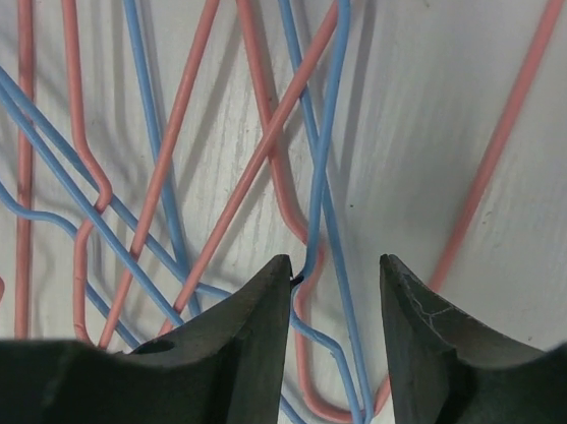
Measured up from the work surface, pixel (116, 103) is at 0.0 cm.
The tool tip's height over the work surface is 1.6 cm.
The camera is 15.3 cm above the work surface.
